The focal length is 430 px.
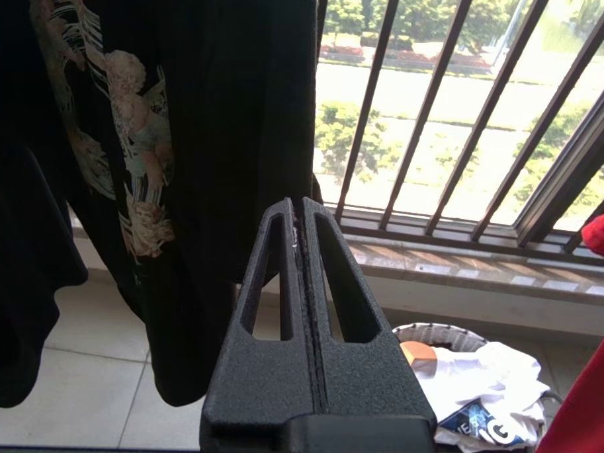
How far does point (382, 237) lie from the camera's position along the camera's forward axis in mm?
1248

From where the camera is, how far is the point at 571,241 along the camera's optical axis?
1310 mm

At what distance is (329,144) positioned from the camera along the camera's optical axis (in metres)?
1.130

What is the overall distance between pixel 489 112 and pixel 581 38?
212mm

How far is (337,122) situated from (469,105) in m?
0.303

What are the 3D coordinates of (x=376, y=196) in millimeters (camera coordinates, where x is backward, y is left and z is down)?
(-1247, -204, -85)

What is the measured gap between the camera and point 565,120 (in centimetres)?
108.7

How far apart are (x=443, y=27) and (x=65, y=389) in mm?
1325

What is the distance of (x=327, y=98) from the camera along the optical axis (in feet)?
3.411

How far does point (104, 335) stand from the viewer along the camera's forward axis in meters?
1.276

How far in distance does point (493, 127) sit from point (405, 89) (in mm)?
250

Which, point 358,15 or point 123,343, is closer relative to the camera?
point 358,15

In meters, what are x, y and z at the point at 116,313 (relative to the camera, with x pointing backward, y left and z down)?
(-1.329, 0.595, 0.278)

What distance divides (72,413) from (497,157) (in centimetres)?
132.3

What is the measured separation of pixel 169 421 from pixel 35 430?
13.88 inches

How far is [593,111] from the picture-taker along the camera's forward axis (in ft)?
3.488

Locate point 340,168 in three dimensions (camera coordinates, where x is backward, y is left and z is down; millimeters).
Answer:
(-1179, -99, -155)

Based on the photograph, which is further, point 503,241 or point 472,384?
point 503,241

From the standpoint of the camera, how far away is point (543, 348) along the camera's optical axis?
1439mm

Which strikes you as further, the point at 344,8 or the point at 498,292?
the point at 498,292

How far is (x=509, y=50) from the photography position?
0.964 m
